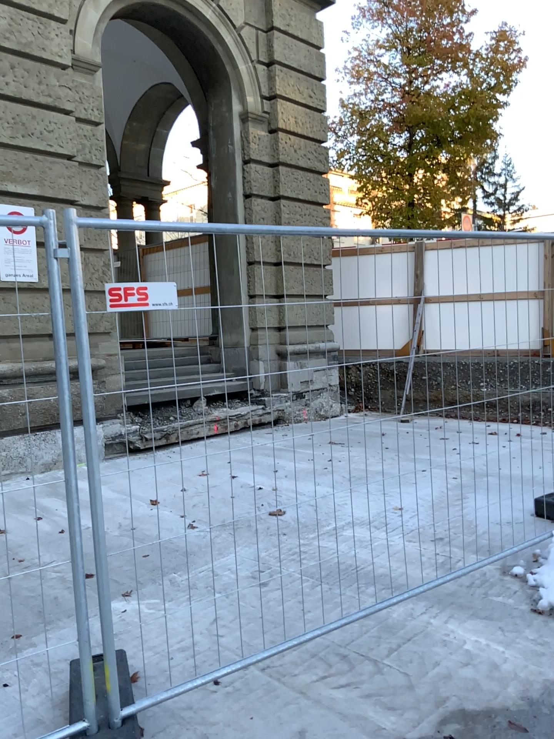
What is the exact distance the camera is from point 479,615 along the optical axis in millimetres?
3107

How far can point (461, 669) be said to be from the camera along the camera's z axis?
2.65m

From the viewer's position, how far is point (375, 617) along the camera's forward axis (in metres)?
3.14

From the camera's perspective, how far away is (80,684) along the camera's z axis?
2.19 meters

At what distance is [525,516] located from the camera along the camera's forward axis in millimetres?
4273

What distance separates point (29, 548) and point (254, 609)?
6.40 feet

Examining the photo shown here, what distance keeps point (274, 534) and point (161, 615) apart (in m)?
1.21

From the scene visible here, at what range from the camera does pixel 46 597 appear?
3.63m

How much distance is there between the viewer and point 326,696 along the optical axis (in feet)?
8.25

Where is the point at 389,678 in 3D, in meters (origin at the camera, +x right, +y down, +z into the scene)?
(0.49, 1.36, 2.62)

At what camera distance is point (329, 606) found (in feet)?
10.9

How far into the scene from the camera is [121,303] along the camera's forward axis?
221 centimetres

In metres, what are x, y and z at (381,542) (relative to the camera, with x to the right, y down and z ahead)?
(0.70, 1.21, 4.10)

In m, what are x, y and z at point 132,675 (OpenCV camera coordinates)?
(-0.64, 1.40, 2.72)
